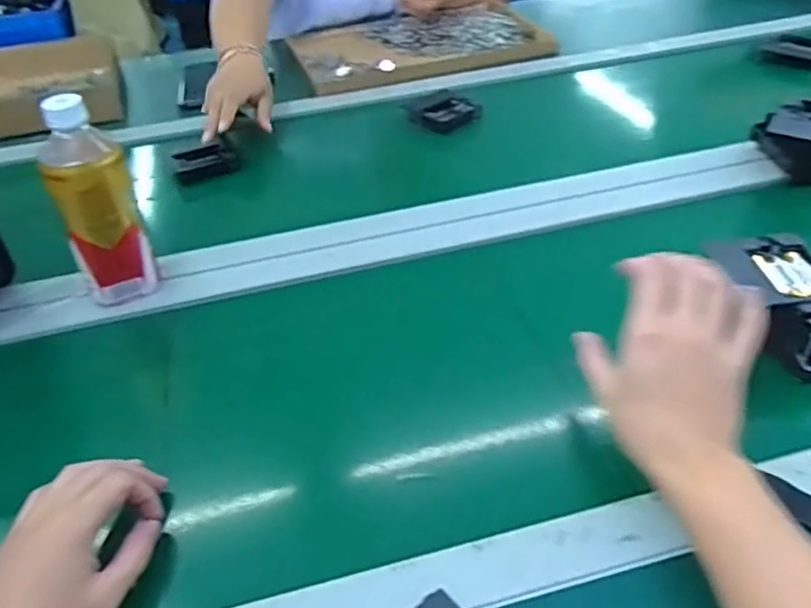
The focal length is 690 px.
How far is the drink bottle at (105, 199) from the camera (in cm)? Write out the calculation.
Opposite edges: (56, 93), (126, 303)
Actual size ~ 18.7 cm
Apparent size = sqrt((126 - 56)**2 + (303 - 93)**2) = 221 px
Distance from the camera = focal length * actual size / apparent size = 690 * 18.7 / 221 = 58.4 cm
